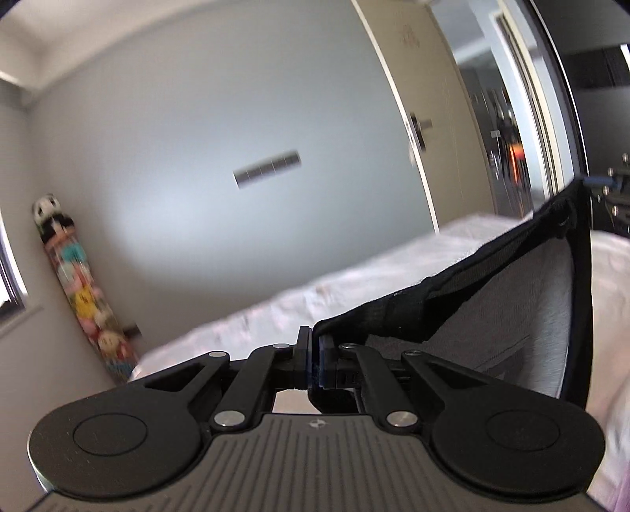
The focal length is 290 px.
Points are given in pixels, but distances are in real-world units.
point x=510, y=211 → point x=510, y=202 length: 33 centimetres
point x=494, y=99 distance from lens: 346 centimetres
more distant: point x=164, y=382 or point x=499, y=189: point x=499, y=189
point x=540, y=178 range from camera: 245 centimetres
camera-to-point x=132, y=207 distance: 164 centimetres
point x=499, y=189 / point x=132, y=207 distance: 412 centimetres
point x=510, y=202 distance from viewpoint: 295 centimetres
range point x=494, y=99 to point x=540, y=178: 195 centimetres
